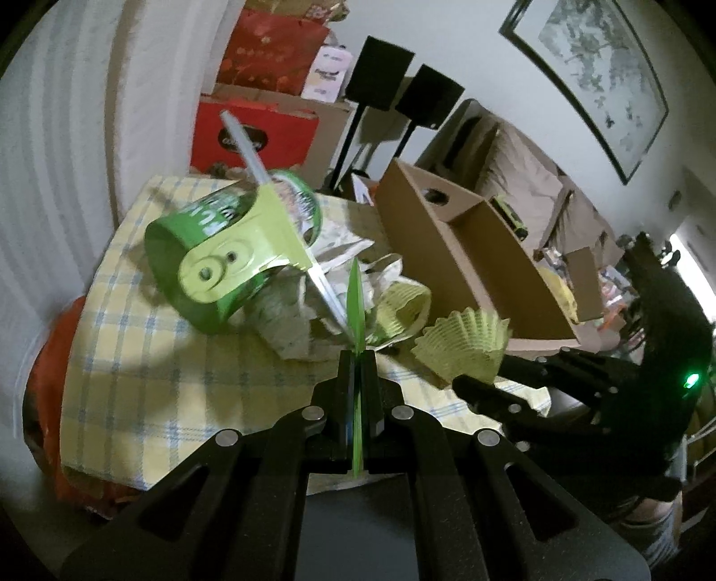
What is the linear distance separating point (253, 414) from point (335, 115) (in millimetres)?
683

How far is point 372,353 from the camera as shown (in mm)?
119

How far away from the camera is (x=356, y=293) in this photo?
0.461 feet

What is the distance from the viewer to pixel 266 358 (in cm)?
22.2

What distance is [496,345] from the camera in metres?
0.165

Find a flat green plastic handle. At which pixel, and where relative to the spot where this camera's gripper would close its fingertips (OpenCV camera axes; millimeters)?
(356, 295), offset (1, -31, 10)

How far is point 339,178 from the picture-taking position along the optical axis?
3.423 feet

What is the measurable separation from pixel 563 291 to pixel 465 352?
1165 millimetres

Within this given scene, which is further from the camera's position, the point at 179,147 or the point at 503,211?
the point at 503,211

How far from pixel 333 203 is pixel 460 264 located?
0.238 meters

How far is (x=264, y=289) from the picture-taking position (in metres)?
0.236

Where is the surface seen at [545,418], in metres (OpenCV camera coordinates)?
(0.106, 0.073, 0.115)

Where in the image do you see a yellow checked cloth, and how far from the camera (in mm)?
(134,358), 169 mm

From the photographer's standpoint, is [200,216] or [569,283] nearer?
[200,216]

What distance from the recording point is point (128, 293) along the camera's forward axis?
0.198 m

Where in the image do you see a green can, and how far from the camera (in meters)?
(196,233), 0.157 meters

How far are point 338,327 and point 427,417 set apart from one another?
167mm

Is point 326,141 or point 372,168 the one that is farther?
point 372,168

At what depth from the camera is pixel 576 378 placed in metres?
0.134

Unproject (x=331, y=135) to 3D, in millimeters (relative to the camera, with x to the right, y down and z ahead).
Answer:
(-62, -404, 648)
